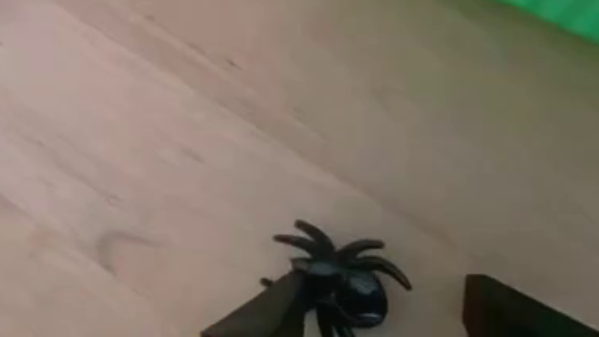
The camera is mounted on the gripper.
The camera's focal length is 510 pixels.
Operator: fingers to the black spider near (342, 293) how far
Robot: 0.9 centimetres
